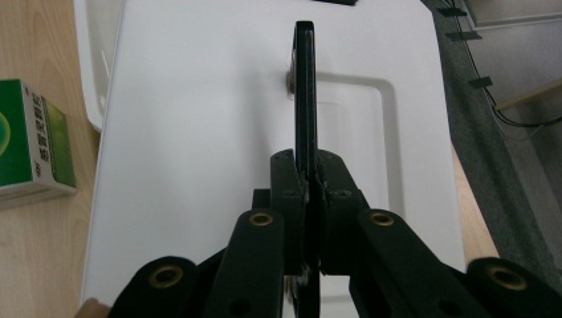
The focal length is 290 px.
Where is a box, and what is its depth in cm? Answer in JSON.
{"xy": [36, 158], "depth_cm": 22.2}
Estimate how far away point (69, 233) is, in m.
0.271
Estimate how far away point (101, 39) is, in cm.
31.4
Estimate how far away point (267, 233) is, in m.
0.065
